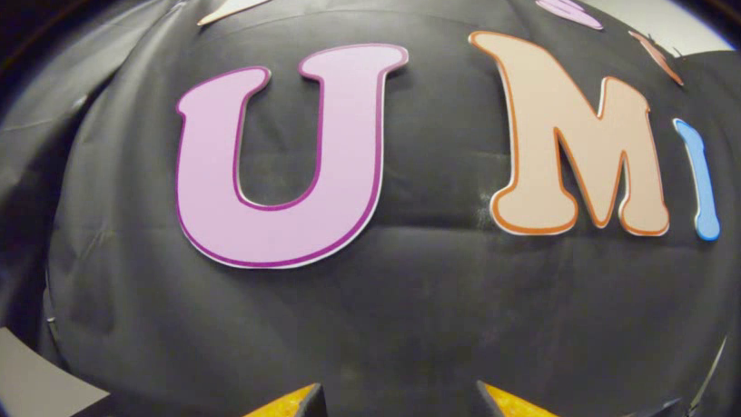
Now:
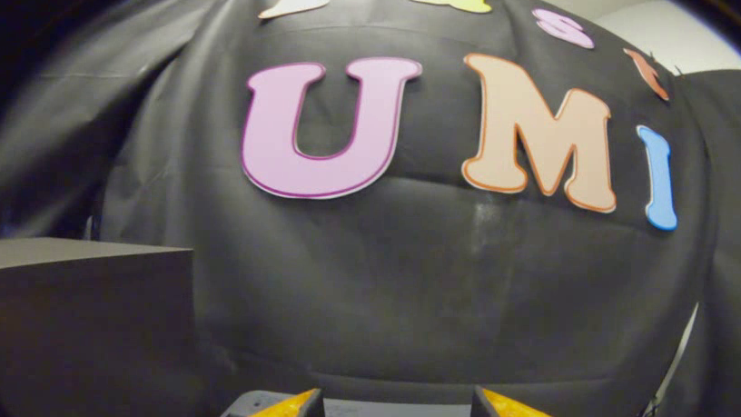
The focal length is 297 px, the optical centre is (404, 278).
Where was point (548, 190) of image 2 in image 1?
[601, 220]
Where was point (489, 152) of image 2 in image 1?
[526, 174]
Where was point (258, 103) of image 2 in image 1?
[189, 132]
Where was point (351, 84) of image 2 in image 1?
[309, 88]
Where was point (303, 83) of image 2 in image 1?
[243, 95]
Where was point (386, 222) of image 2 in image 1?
[384, 293]
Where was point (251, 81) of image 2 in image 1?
[182, 103]
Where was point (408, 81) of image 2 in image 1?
[389, 74]
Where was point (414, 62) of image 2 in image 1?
[396, 47]
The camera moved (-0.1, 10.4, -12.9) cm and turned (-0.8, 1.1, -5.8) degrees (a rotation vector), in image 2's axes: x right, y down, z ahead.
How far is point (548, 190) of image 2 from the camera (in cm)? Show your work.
Same point in image 1: (601, 220)
Lens distortion: too large to triangulate
Estimated depth ≈ 41.6 cm
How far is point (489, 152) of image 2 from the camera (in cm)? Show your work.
Same point in image 1: (526, 174)
Lens distortion: too large to triangulate
Estimated depth ≈ 39.4 cm
